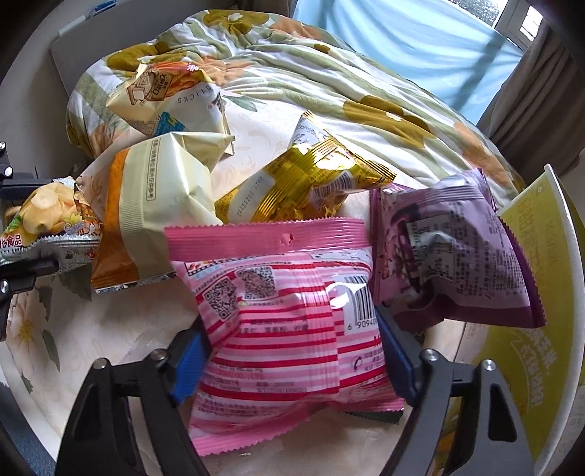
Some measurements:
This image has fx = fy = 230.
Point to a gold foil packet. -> (314, 179)
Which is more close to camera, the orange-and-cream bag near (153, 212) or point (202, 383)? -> Point (202, 383)
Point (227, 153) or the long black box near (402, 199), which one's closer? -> I can't answer that: there isn't a long black box in the photo.
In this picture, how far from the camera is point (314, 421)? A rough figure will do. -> 0.11 m
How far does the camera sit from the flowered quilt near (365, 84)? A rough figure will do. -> 0.58 m
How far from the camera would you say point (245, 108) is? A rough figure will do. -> 0.21 m
